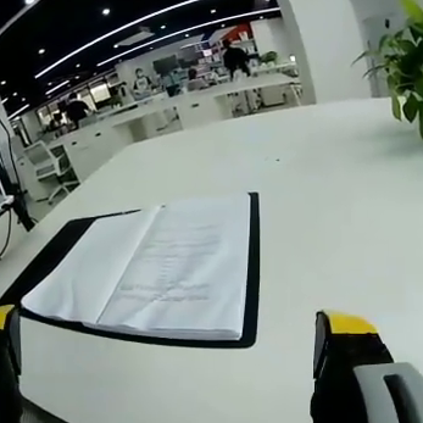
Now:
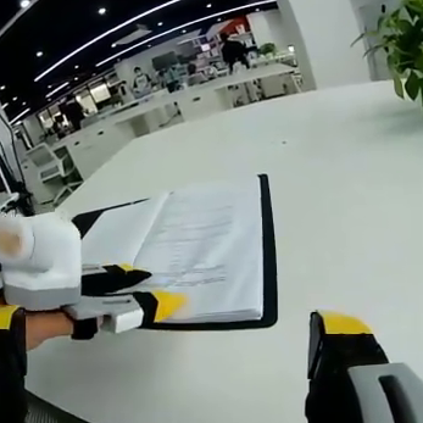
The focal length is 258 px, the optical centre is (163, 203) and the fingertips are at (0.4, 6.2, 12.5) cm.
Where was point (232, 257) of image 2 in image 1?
[216, 277]
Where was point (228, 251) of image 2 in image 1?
[213, 271]
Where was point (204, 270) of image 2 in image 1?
[189, 287]
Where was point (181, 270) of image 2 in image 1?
[167, 285]
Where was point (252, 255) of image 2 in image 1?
[236, 277]
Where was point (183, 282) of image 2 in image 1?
[168, 297]
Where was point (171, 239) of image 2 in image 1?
[159, 254]
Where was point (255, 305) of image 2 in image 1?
[235, 326]
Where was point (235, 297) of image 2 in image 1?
[217, 317]
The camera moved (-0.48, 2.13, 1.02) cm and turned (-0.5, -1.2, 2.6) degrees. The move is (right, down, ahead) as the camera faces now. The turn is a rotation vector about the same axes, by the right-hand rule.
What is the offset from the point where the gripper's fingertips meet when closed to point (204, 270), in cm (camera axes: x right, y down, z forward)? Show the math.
In image 1: (189, 287)
Lens distortion: too large to triangulate
Depth by eye ≈ 30.0 cm
Right of the camera ≈ 4.9 cm
Down from the camera ≈ 8.0 cm
From the fingertips = (right, down, depth) - fingertips = (4.9, 8.0, 30.0) - (0.4, 6.2, 12.5) = (4.5, 1.8, 17.5) cm
Would the fingertips close on that exact spot? no
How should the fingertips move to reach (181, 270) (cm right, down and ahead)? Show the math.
In image 1: (167, 285)
Lens distortion: too large to triangulate
Depth by eye ≈ 31.7 cm
Right of the camera ≈ 2.3 cm
Down from the camera ≈ 8.4 cm
From the fingertips = (right, down, depth) - fingertips = (2.3, 8.4, 31.7) - (0.4, 6.2, 12.5) = (1.9, 2.2, 19.2) cm
Would the fingertips close on that exact spot? no
